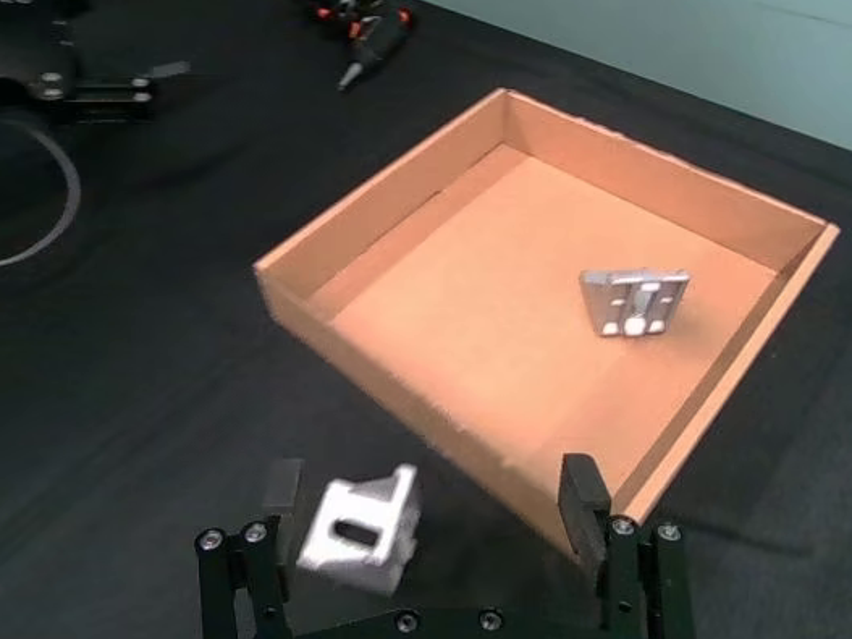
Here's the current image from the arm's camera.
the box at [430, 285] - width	0.201 meters.
